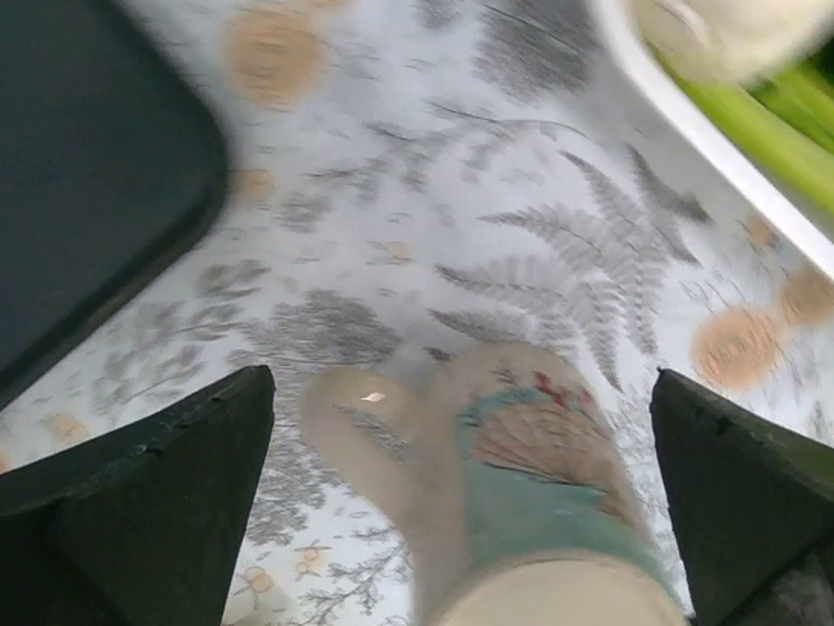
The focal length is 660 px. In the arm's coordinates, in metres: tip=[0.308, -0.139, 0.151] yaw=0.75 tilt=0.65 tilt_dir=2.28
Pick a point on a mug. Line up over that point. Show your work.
Mug: pixel (483, 461)
Where the gripper would land: (449, 270)
Error right in the image ≈ 0.010 m
Error up in the image ≈ -0.045 m
Image right, in the arm's axes = (cos(yaw), sin(yaw)) = (cos(0.75), sin(0.75)) = (0.732, 0.682)
Image up, in the arm's axes = (-sin(yaw), cos(yaw)) = (-0.682, 0.732)
Move = error right * image right + error up * image up = 0.010 * (0.732, 0.682) + (-0.045) * (-0.682, 0.732) = (0.038, -0.026) m
New position = tip + move = (0.308, -0.139) + (0.038, -0.026) = (0.346, -0.165) m
Distance to move = sqrt(0.038^2 + (-0.026)^2) = 0.046 m
Lined up before moving (within 0.02 m)? 0.046 >= 0.02, so no
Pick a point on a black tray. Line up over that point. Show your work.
Black tray: pixel (22, 146)
Where the gripper would land: (449, 270)
Error right in the image ≈ -0.175 m
Error up in the image ≈ 0.053 m
Image right, in the arm's axes = (cos(yaw), sin(yaw)) = (cos(0.75), sin(0.75)) = (0.732, 0.682)
Image up, in the arm's axes = (-sin(yaw), cos(yaw)) = (-0.682, 0.732)
Move = error right * image right + error up * image up = -0.175 * (0.732, 0.682) + 0.053 * (-0.682, 0.732) = (-0.164, -0.081) m
New position = tip + move = (0.308, -0.139) + (-0.164, -0.081) = (0.144, -0.220) m
Distance to move = sqrt((-0.164)^2 + (-0.081)^2) = 0.183 m
Lined up before moving (within 0.02 m)? 0.183 >= 0.02, so no
